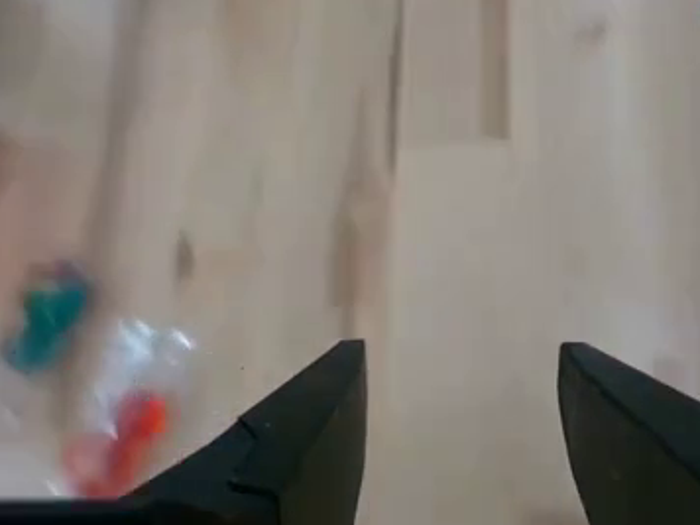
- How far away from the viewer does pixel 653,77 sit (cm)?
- 22.1 centimeters.
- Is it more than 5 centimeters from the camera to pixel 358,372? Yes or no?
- Yes.
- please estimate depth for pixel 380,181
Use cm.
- 24.2 centimeters.
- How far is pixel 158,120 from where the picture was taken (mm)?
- 280 millimeters.
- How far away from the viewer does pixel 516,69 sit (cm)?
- 23.9 centimeters.
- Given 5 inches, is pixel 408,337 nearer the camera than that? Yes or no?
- No.
